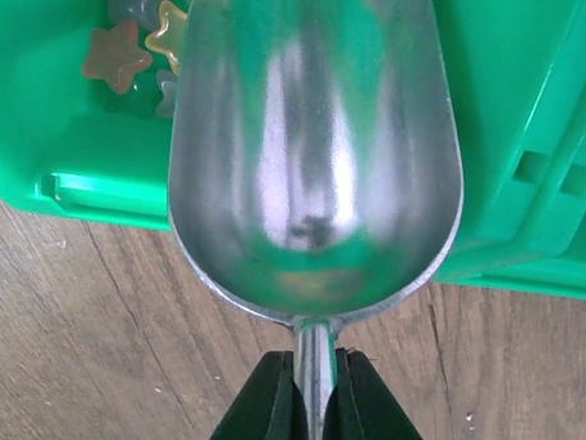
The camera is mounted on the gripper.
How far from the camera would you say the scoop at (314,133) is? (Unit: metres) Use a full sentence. The scoop at (314,133) is at a depth of 0.106 meters.
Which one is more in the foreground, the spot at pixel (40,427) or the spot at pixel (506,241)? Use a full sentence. When the spot at pixel (40,427) and the spot at pixel (506,241) are compared by distance to the camera, the closer is the spot at pixel (506,241).
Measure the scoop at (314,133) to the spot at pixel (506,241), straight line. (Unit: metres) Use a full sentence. In the real scene, the scoop at (314,133) and the spot at pixel (506,241) are separated by 0.052 meters, point to point.
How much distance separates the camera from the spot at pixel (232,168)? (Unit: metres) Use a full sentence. Along the camera's viewing axis, the spot at pixel (232,168) is 0.103 meters out.
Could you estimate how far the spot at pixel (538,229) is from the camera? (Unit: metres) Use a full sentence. In camera coordinates, the spot at pixel (538,229) has a depth of 0.111 meters.
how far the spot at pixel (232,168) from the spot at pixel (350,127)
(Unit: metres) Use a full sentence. Measured point to point, the spot at pixel (232,168) and the spot at pixel (350,127) are 0.026 meters apart.
